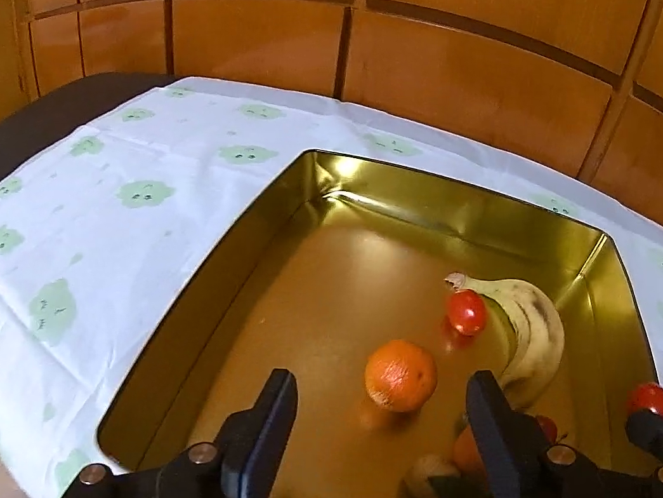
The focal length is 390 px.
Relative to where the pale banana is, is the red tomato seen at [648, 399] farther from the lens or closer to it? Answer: closer
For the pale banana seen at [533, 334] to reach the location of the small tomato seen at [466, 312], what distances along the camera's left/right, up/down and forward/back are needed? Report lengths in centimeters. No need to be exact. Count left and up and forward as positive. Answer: [4, 1, 1]
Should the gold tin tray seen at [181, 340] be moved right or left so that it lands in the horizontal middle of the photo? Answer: right
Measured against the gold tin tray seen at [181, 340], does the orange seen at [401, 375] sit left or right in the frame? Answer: right
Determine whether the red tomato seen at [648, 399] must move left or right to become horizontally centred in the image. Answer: left
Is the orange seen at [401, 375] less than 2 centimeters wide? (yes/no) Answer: no
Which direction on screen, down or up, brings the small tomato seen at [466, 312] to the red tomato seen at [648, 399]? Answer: down
